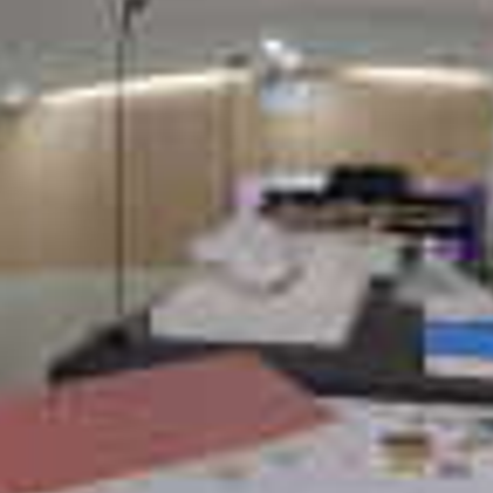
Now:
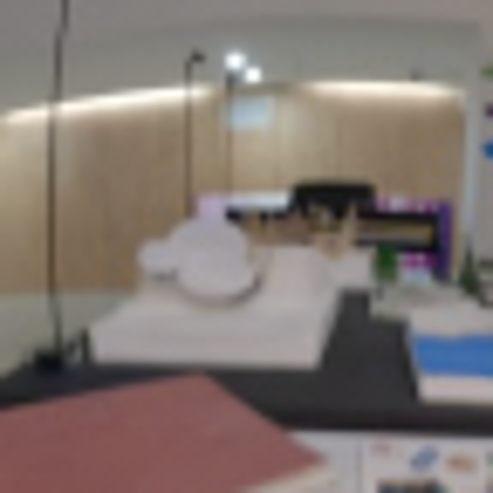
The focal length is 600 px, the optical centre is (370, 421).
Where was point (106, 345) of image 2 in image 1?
[165, 325]
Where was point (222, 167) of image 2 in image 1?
[260, 149]
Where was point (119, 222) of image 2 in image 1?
[159, 201]
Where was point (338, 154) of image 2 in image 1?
[373, 137]
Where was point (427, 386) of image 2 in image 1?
[433, 363]
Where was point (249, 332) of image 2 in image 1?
[288, 315]
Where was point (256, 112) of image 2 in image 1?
[294, 95]
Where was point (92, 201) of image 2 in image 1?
[132, 180]
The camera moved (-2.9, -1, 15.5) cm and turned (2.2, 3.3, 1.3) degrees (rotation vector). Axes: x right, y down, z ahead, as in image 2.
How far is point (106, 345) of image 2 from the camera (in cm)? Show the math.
In image 1: (165, 325)
Lens distortion: too large to triangulate
Estimated depth ≈ 81.7 cm
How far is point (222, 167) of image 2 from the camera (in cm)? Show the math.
In image 1: (260, 149)
Lens distortion: too large to triangulate
Estimated depth ≈ 496.8 cm
